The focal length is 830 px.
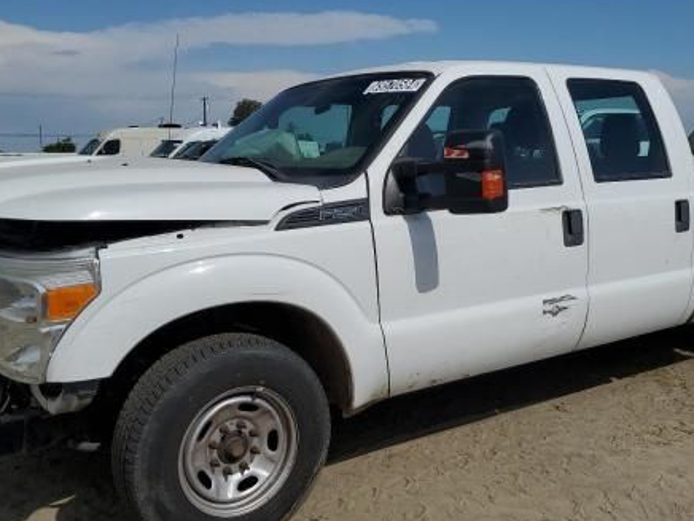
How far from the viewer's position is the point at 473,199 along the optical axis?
10.9 ft

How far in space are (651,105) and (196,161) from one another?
2.65 metres

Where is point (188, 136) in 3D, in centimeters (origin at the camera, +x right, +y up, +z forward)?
(-388, 305, 2054)

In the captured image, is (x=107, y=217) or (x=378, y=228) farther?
(x=378, y=228)

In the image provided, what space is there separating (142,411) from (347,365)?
34.9 inches

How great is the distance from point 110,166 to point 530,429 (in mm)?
2571

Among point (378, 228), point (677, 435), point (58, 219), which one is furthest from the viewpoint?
point (677, 435)

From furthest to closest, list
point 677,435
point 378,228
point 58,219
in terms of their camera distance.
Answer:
point 677,435 → point 378,228 → point 58,219

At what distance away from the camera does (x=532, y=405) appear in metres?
4.89

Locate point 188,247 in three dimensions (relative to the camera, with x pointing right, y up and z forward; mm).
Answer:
(-583, 47, 3088)

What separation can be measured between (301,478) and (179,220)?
116 cm

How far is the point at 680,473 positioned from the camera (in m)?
3.85

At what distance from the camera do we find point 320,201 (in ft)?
11.2

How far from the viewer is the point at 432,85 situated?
12.6 feet

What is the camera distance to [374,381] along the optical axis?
3.58m

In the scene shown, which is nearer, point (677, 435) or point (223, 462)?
point (223, 462)

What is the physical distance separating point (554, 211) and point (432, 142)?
76 cm

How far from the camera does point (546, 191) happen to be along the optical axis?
13.3ft

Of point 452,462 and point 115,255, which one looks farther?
point 452,462

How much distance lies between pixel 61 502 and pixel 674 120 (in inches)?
153

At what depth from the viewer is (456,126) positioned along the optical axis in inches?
159

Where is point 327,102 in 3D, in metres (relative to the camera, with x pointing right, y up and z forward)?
(-0.10, 0.80, 4.21)

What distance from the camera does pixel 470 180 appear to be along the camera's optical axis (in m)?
3.32
